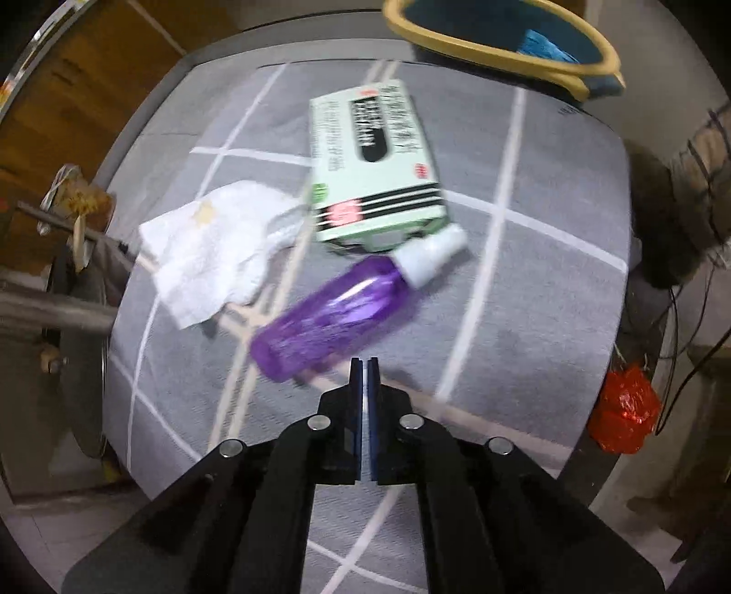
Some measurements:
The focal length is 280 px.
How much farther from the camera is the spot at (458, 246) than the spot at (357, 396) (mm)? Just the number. 38
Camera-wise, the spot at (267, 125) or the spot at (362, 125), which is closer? spot at (362, 125)
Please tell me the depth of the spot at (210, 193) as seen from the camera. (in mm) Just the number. 191
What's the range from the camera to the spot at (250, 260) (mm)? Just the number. 174
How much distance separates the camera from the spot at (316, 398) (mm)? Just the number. 153
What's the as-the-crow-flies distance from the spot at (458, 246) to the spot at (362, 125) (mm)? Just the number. 102
